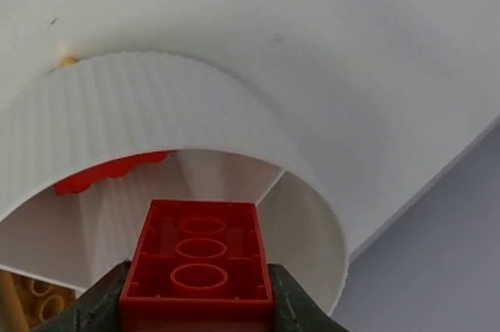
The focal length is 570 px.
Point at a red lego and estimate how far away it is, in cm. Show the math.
Pixel: (197, 289)
Edge pixels: (131, 272), (269, 275)
Span in the image = √((269 − 131)² + (275 − 272)²) = 138 px
Real span ≈ 3.2 cm
Depth = focal length × real span ÷ span in the image = 570 × 3.2 ÷ 138 = 13.2 cm
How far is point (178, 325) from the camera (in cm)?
11.8
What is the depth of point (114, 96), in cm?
19.5
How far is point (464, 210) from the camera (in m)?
0.366
